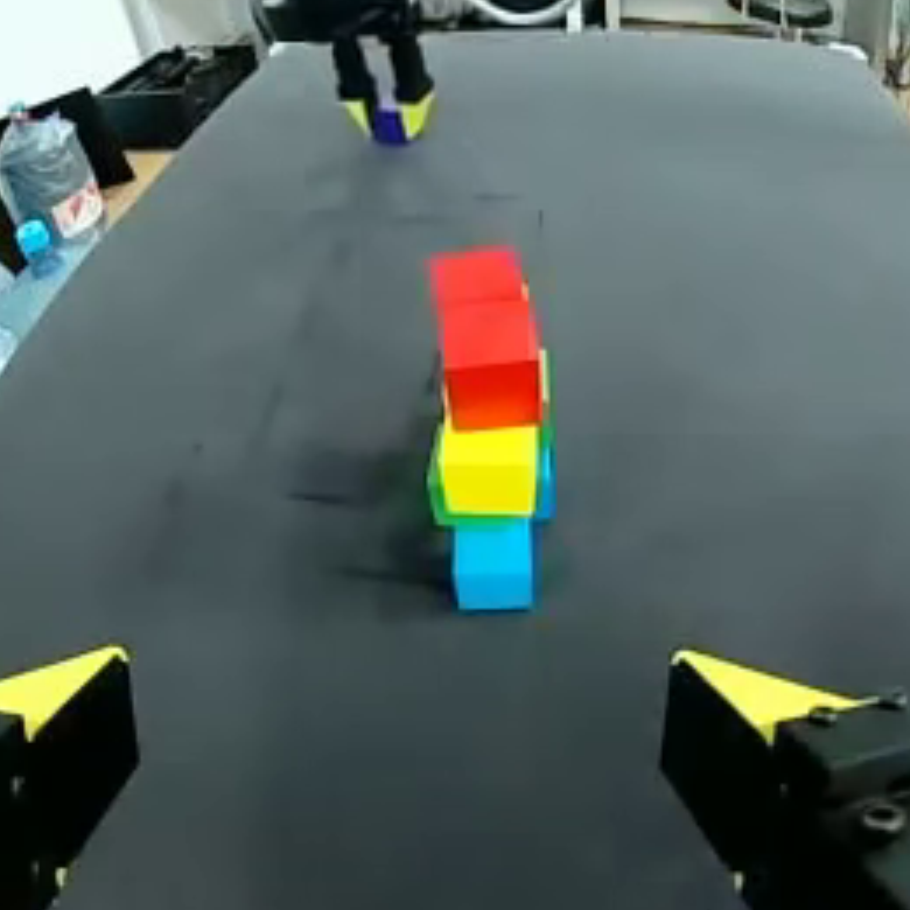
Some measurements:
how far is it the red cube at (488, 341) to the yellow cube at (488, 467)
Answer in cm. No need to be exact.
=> It comes to 4 cm.
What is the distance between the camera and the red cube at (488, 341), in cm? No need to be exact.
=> It's about 23 cm away.
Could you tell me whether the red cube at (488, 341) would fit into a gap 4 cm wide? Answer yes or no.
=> yes
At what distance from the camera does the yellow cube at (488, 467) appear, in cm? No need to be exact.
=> It's roughly 24 cm from the lens.
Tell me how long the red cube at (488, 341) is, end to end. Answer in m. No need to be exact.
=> around 0.04 m
